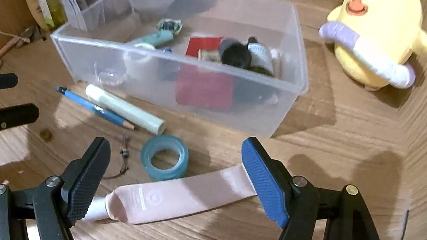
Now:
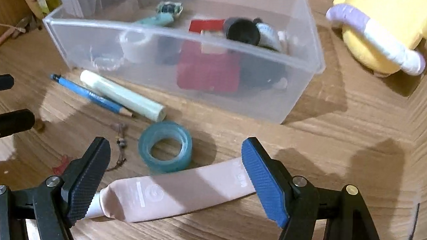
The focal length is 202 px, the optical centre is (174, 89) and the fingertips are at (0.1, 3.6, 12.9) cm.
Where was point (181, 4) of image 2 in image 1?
[181, 21]
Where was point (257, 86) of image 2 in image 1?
[250, 102]
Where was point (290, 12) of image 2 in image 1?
[284, 29]
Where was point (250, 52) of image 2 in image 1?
[241, 75]
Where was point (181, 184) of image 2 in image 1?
[179, 189]
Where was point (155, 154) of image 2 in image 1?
[155, 163]
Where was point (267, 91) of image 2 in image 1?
[259, 106]
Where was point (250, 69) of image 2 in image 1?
[242, 88]
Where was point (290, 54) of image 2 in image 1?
[280, 74]
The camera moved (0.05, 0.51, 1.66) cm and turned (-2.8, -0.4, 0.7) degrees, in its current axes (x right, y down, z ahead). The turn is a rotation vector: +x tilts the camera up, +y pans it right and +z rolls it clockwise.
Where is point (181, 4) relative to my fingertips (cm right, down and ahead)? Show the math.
Same point in image 1: (181, 21)
Lens distortion: small
Corrected for the turn = (181, 21) rotated by (2.8, 0.4, -0.7) degrees = (182, 10)
Parallax in y = 10 - 4 = 6 px, too small to triangulate
Estimated depth ≈ 27.8 cm
Right of the camera ≈ 1.1 cm
Down from the camera ≈ -12.5 cm
From the fingertips = (right, down, depth) - fingertips = (1.1, -12.5, 27.8) - (0.1, 3.6, 12.9) = (1.0, -16.1, 14.9) cm
Would closing now pinch that exact spot? no
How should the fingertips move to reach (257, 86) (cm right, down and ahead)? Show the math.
Same point in image 1: (250, 102)
Lens distortion: small
Corrected for the turn = (250, 102) rotated by (2.8, 0.4, -0.7) degrees = (252, 91)
Parallax in x = 252 - 257 = -5 px, too small to triangulate
Estimated depth ≈ 13.5 cm
Right of the camera ≈ 5.9 cm
Down from the camera ≈ -0.2 cm
From the fingertips = (right, down, depth) - fingertips = (5.9, -0.2, 13.5) - (0.1, 3.6, 12.9) = (5.8, -3.8, 0.6) cm
Would closing now pinch that exact spot? no
